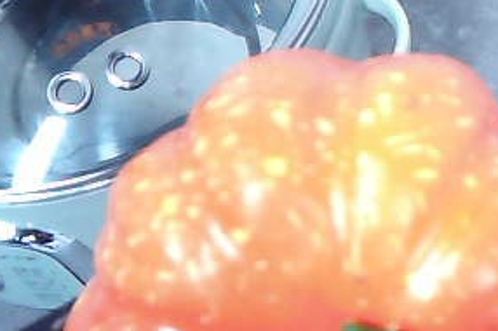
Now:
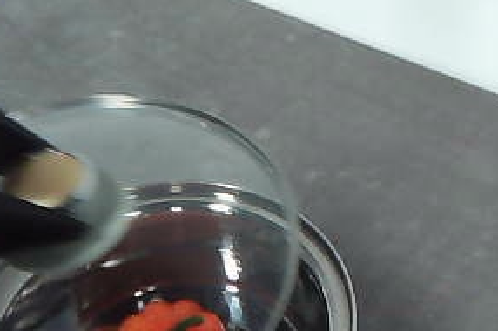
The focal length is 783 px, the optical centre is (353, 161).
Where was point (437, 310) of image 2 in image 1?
out of view
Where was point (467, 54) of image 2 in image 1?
out of view
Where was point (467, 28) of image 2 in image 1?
out of view
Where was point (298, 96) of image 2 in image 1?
out of view
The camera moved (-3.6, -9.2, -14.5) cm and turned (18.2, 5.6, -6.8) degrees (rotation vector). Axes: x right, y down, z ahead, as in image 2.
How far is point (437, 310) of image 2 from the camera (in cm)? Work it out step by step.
Same point in image 1: out of view, so can't triangulate
Estimated depth ≈ 66.2 cm
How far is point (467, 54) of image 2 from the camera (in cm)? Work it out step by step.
Same point in image 1: out of view, so can't triangulate
Estimated depth ≈ 87.3 cm
